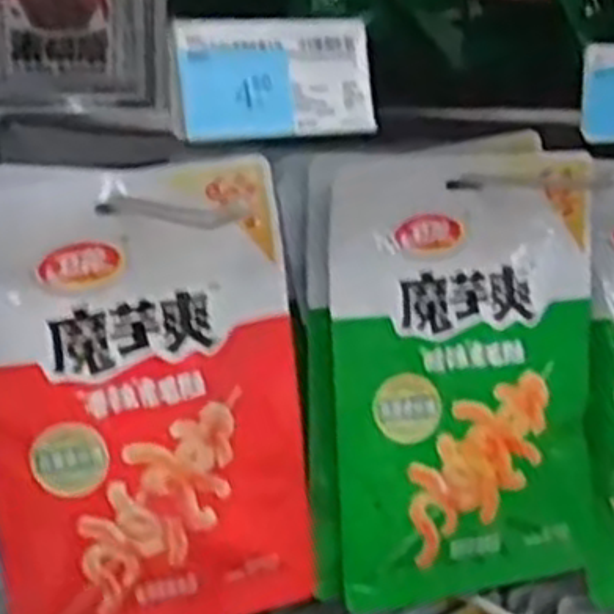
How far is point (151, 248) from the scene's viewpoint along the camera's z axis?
558mm

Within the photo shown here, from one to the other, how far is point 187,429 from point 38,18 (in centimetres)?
30.6

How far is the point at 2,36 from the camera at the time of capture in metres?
0.704

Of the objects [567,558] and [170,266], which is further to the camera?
[567,558]

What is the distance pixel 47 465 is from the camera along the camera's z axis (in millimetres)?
558

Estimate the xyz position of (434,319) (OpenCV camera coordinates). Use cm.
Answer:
(7.3, 0.7, 62.0)

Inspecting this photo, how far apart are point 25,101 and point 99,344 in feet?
0.792

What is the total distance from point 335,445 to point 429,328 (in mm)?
85

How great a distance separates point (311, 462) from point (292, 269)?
11.2 cm

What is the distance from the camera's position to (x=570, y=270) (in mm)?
659

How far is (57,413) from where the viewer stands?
0.554 m

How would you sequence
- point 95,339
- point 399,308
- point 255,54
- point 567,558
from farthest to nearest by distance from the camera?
point 567,558 > point 399,308 > point 95,339 > point 255,54

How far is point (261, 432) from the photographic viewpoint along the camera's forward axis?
23.68 inches

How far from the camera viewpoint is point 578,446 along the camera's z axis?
0.698 meters

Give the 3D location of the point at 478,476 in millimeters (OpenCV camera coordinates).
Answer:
(100, 98, 635)

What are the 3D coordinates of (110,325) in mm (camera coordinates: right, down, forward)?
(-100, 9, 556)

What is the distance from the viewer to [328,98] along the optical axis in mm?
406

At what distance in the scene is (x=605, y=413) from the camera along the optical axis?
0.692m

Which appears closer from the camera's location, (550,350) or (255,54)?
(255,54)

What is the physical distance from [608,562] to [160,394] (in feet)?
1.050

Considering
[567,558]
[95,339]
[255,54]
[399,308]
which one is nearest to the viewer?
[255,54]

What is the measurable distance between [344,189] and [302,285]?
2.58 inches

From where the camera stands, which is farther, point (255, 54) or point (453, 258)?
point (453, 258)
